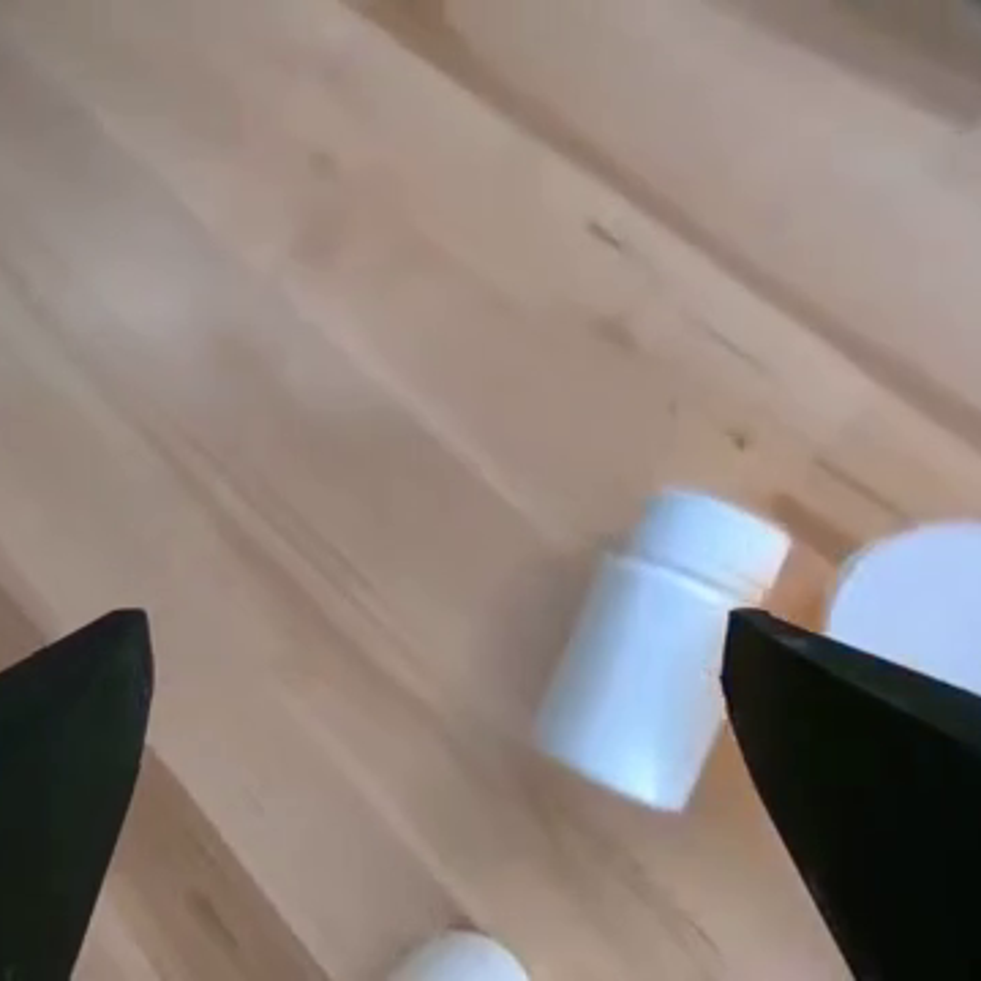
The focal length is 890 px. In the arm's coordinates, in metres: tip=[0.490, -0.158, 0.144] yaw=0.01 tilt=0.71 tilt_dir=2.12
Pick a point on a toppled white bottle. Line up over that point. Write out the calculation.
Toppled white bottle: at (652, 649)
Where the gripper would land: (601, 667)
Error right in the image ≈ 0.012 m
Error up in the image ≈ 0.004 m
Image right, in the arm's axes = (cos(yaw), sin(yaw)) = (cos(0.01), sin(0.01)) = (1.000, 0.010)
Image up, in the arm's axes = (-sin(yaw), cos(yaw)) = (-0.010, 1.000)
Move = error right × image right + error up × image up = 0.012 × (1.000, 0.010) + 0.004 × (-0.010, 1.000) = (0.012, 0.004) m
Target = tip + move = (0.490, -0.158) + (0.012, 0.004) = (0.502, -0.154) m
Distance to move = √(0.012² + 0.004²) = 0.013 m
Lined up before the move (within 0.02 m)? 0.013 < 0.02, so yes
